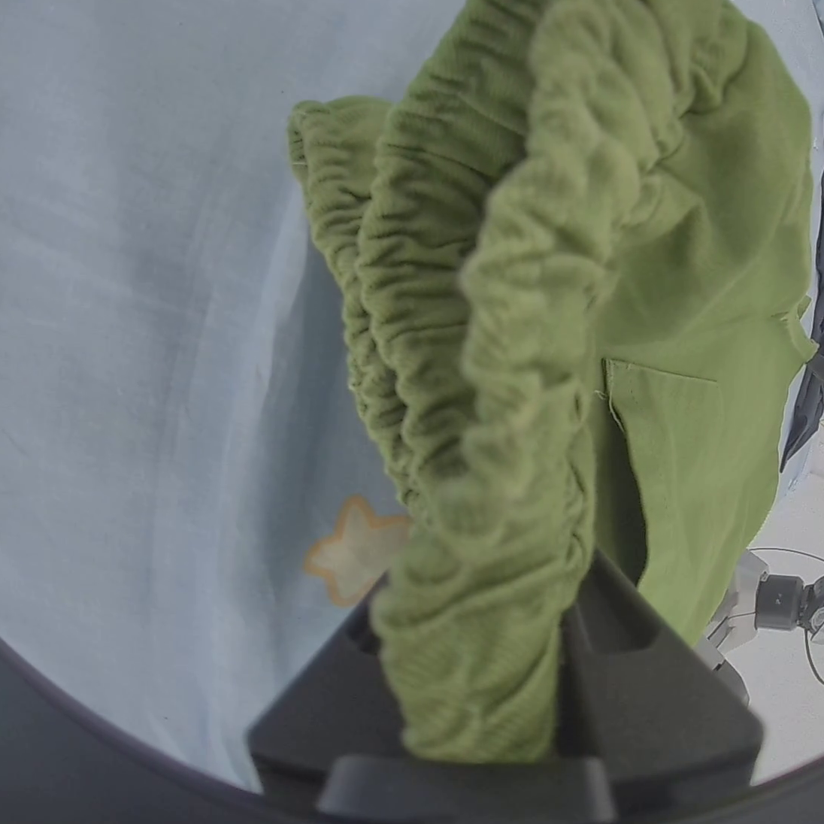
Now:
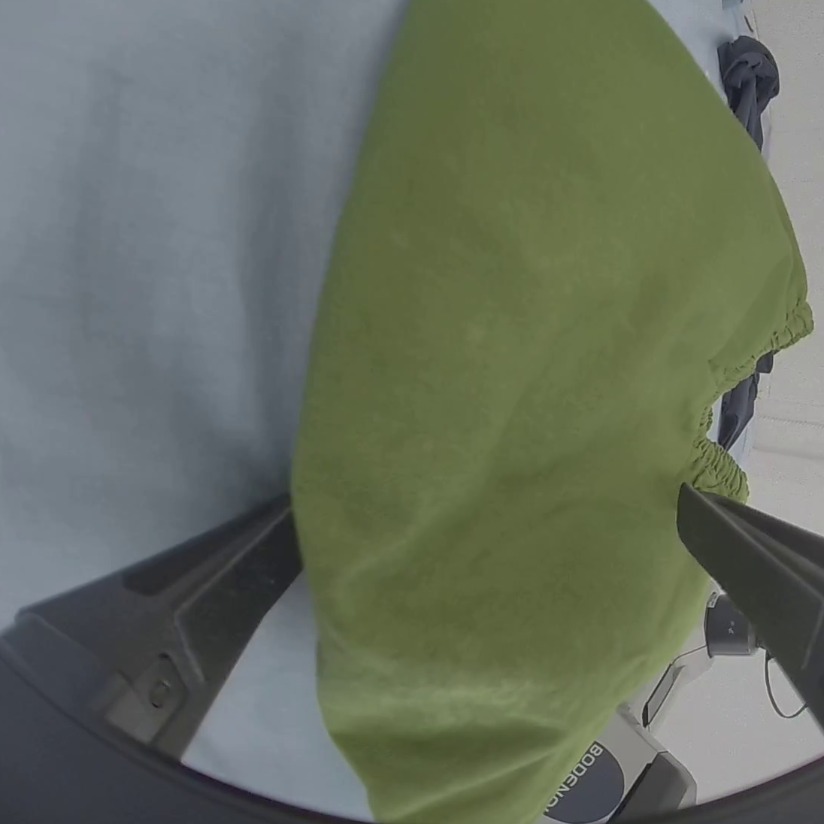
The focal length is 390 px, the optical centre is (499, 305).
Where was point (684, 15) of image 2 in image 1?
[805, 94]
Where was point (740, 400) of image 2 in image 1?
[809, 408]
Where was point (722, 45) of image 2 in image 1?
out of view
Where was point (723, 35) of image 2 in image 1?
out of view
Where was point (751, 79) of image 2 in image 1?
out of view
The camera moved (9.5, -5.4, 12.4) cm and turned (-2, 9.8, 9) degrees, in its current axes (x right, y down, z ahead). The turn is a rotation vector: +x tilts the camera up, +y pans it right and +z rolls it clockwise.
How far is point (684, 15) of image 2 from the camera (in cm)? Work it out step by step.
In image 1: (805, 94)
Lens distortion: too large to triangulate
Estimated depth ≈ 30.2 cm
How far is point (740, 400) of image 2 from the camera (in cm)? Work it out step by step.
In image 1: (809, 408)
Lens distortion: too large to triangulate
Estimated depth ≈ 46.8 cm
